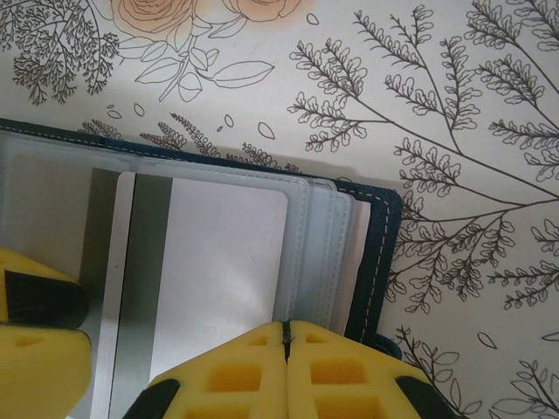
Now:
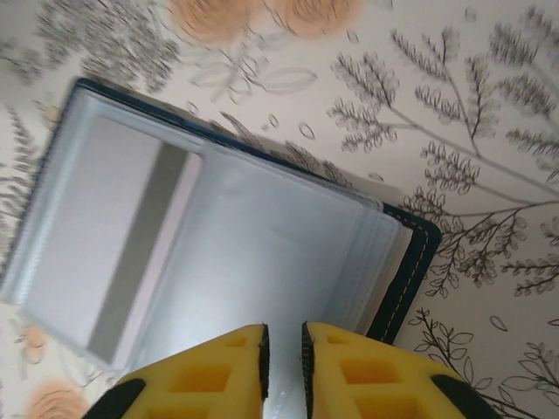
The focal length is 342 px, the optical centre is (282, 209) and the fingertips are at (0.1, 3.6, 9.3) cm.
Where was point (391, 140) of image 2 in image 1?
[361, 138]
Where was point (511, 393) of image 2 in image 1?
[502, 416]
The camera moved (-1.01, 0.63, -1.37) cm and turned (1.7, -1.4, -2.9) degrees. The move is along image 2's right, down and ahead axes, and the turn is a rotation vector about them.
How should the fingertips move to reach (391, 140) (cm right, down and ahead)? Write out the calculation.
Same point in image 1: (361, 138)
Lens distortion: small
With the camera's turn undone = (361, 138) rotated by (-1.7, 1.4, 2.9) degrees = (373, 152)
Shift in x = 373 - 391 = -18 px
Pixels from centre = 373 - 282 = 91 px
Depth = (focal length * move right - pixels from centre * move ahead) / shift = (342 * (-1.01) - 91 * (-1.37)) / (-18) = (-345.42 - (-124.67)) / (-18) = -220.75 / (-18) = 12.3 cm
Right of the camera = (x - centre x) * depth / focal length = (391 - 282) * 12.3 / 342 = 3.9 cm
Down from the camera = (y - centre y) * depth / focal length = (140 - 209) * 12.3 / 342 = -2.5 cm
From the fingertips = (right, down, depth) - fingertips = (3.9, -2.5, 12.3) - (0.1, 3.6, 9.3) = (3.8, -6.1, 3.0) cm
Between the fingers? no
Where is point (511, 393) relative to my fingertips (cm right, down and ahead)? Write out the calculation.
Same point in image 1: (502, 416)
Lens distortion: small
With the camera's turn undone = (502, 416) rotated by (-1.7, 1.4, 2.9) degrees = (507, 445)
Shift in y = 445 - 393 = 52 px
Pixels from centre = 445 - 209 = 236 px
Depth = (focal length * move down - pixels from centre * move ahead) / shift = (342 * 0.63 - 236 * (-1.37)) / 52 = (215.46 - (-323.32)) / 52 = 538.78 / 52 = 10.4 cm
Right of the camera = (x - centre x) * depth / focal length = (511 - 282) * 10.4 / 342 = 7.0 cm
Down from the camera = (y - centre y) * depth / focal length = (393 - 209) * 10.4 / 342 = 5.6 cm
From the fingertips = (right, down, depth) - fingertips = (7.0, 5.6, 10.4) - (0.1, 3.6, 9.3) = (6.9, 2.0, 1.1) cm
Between the fingers? no
